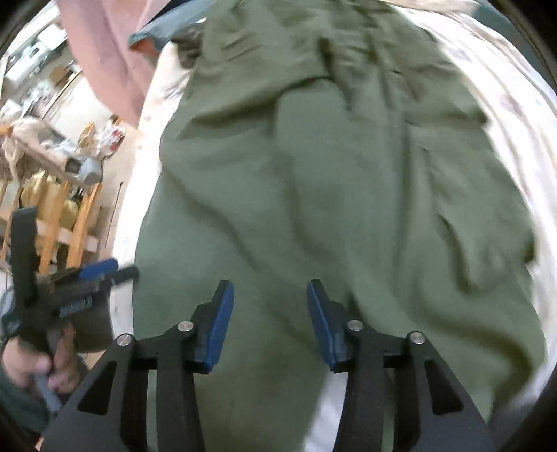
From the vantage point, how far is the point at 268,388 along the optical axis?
167 millimetres

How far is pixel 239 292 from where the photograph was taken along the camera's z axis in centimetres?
20.9

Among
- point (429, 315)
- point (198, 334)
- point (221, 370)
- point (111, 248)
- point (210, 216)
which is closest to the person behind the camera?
point (198, 334)

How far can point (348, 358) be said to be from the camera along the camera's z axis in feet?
0.21

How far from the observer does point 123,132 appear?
1395 mm

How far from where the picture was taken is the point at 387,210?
0.18m

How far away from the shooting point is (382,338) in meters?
0.07

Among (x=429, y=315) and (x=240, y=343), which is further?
(x=240, y=343)

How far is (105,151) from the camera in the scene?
1.34 metres

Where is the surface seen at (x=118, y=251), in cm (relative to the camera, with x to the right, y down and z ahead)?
(-24.5, 3.2, 28.1)

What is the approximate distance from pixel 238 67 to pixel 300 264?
11.07 inches

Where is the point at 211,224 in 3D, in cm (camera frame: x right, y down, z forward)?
(-6.9, -0.8, 24.3)

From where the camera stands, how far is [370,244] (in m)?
0.18

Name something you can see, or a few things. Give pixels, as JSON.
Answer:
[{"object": "wooden rack", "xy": [66, 216]}]

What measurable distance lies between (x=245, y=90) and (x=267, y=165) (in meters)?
0.12

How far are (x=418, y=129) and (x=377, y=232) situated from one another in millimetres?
149

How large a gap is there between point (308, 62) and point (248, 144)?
0.14 m
